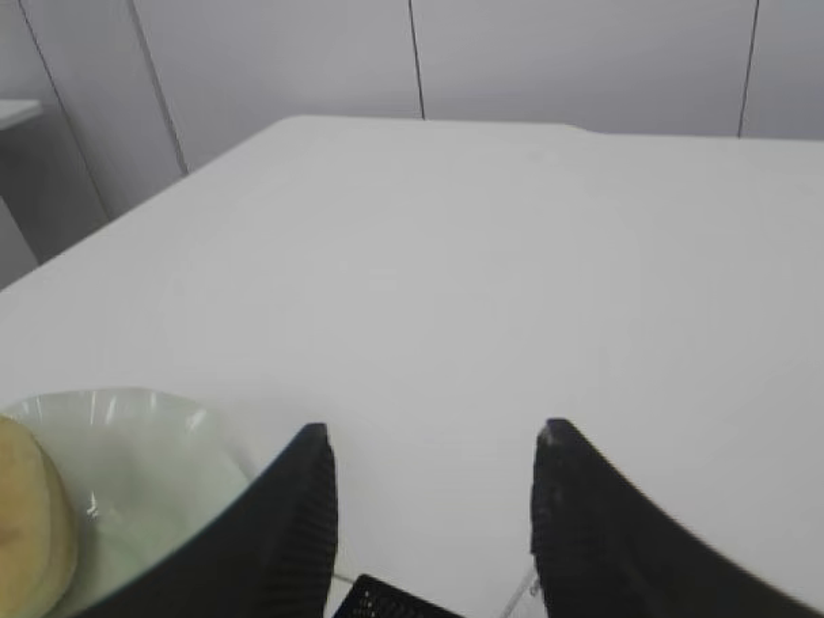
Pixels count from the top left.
<question>Q: lateral offset of the plate at pixel [150, 469] from the end effector's fingertips. Roughly is fine.</question>
<answer>Left: 16 cm.</answer>
<question>Given the gripper's current pointing direction, how far ahead of the fingertips is the plate at pixel [150, 469]? Roughly is fine.</question>
<answer>22 cm.</answer>
<question>To point directly at the plate at pixel [150, 469], which way does the arm need to shift in the wrist camera view, upward or downward?</question>
<answer>Down.</answer>
